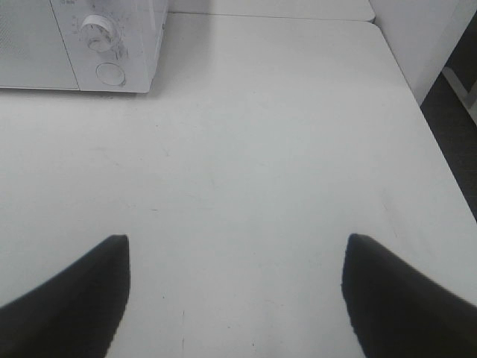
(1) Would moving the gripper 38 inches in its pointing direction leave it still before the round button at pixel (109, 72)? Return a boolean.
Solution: False
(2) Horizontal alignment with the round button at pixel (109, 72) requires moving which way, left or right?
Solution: Left
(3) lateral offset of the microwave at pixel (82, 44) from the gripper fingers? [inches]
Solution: 7.0 inches to the left
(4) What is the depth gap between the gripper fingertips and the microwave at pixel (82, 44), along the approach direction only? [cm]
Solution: Approx. 37.3 centimetres
